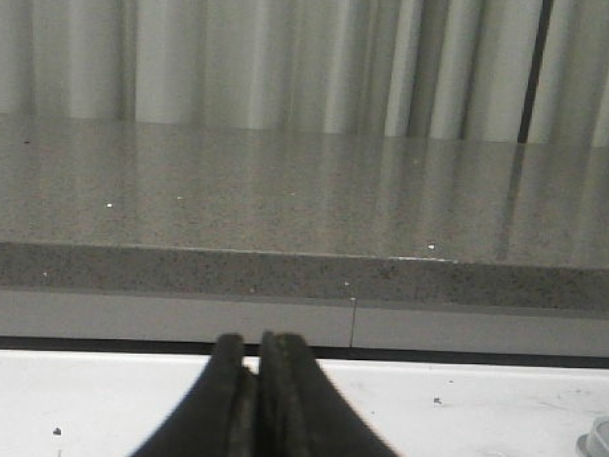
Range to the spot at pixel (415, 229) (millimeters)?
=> 615mm
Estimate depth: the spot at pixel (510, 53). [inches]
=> 42.9in
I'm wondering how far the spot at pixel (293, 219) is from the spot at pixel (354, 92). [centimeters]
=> 54.5cm
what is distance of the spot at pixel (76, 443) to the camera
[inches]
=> 16.5in
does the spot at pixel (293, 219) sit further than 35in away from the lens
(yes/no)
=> No
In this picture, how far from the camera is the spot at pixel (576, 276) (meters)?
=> 0.553m
